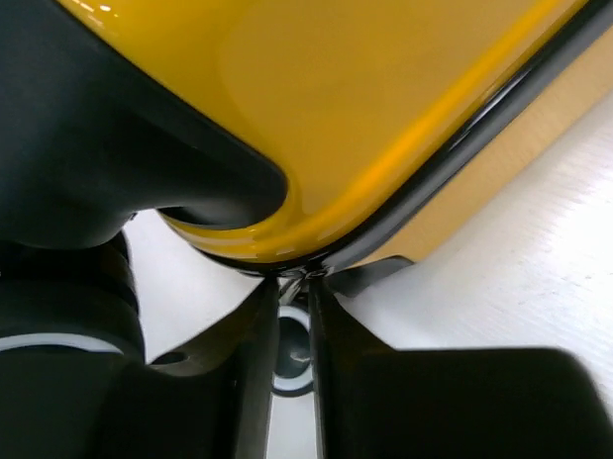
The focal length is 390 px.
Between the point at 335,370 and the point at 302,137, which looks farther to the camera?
the point at 302,137

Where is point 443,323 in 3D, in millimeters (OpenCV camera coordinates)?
(79, 54, 224)

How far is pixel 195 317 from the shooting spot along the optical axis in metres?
0.32

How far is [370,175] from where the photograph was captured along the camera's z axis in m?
0.10

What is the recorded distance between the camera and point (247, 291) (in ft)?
0.97

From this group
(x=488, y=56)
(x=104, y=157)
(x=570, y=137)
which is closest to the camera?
(x=104, y=157)

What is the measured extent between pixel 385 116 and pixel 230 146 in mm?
38

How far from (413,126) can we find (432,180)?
0.059 feet

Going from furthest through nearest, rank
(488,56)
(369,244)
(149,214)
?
(149,214), (369,244), (488,56)

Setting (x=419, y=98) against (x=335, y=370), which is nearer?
(x=335, y=370)

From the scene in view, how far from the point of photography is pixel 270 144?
8.3 cm

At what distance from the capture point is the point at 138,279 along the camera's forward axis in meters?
0.36

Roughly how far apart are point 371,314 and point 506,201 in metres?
0.10

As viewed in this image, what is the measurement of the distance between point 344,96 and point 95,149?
0.161 ft

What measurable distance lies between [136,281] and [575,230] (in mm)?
339

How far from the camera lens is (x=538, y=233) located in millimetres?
209

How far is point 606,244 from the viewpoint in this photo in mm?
194

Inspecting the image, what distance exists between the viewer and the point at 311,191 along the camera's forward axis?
0.321 feet

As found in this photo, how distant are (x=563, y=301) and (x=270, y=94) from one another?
0.20 m

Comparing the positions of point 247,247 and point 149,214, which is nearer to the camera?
point 247,247

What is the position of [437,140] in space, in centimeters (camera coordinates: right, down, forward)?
(3.4, -2.3, 10.1)

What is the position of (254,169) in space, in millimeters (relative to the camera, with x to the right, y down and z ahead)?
(-11, -13, 82)

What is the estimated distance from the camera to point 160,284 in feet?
1.12
